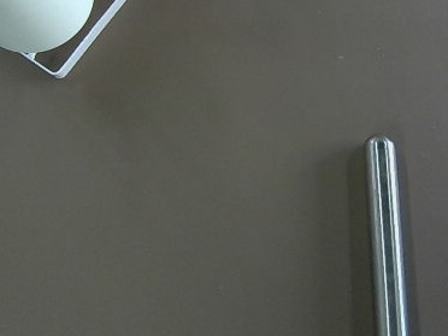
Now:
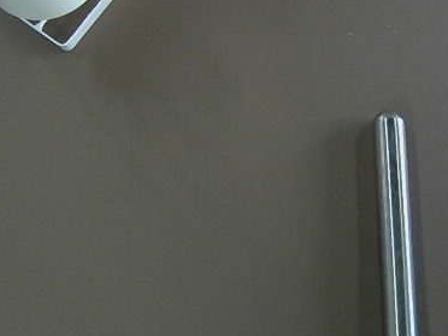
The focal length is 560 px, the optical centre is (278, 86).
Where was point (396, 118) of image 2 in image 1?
[386, 142]
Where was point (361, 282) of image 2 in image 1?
[354, 305]
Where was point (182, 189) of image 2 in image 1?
[175, 215]
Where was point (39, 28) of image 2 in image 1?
[31, 57]
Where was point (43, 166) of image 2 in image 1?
[37, 194]
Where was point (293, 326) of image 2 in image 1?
out of view
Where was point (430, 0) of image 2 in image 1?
[419, 23]
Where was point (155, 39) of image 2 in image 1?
[147, 65]
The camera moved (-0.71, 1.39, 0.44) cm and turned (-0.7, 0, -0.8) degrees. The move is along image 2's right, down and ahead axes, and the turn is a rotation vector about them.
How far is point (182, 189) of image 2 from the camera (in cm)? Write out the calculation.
Same point in image 1: (175, 215)
Lens distortion: small
Corrected for the turn = (175, 215) rotated by (0.7, 0, 0.8) degrees = (174, 206)
Disparity in y = 206 - 189 = 17 px
Pixels from centre = 206 - 86 = 120 px
Depth = (focal length * move down - pixels from centre * move ahead) / disparity = (560 * 1.39 - 120 * 0.44) / 17 = (778.4 - 52.8) / 17 = 725.6 / 17 = 42.7 cm
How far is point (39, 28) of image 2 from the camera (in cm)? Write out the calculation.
Same point in image 1: (31, 57)
Lens distortion: small
Corrected for the turn = (31, 57) rotated by (0.7, 0, 0.8) degrees = (31, 47)
Disparity in y = 47 - 28 = 19 px
Pixels from centre = 47 - 86 = -39 px
Depth = (focal length * move down - pixels from centre * move ahead) / disparity = (560 * 1.39 - (-39) * 0.44) / 19 = (778.4 - (-17.16)) / 19 = 795.56 / 19 = 41.9 cm
